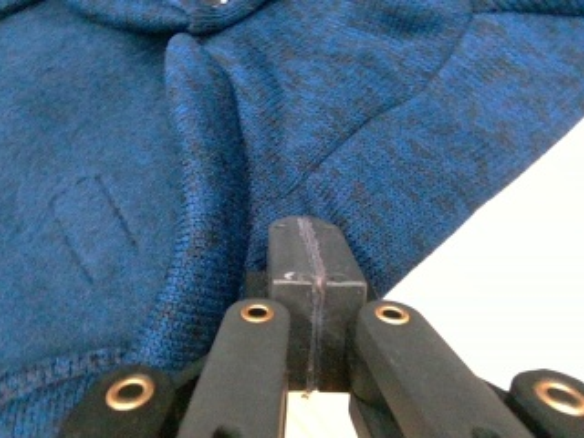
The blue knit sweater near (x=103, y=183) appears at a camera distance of 11.9 centimeters.
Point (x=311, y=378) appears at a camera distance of 7.7 centimeters.
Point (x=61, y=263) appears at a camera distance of 10.4 centimeters.
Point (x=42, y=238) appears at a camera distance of 11.0 centimeters.
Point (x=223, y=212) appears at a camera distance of 10.1 centimeters.
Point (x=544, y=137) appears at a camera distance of 10.8 centimeters.
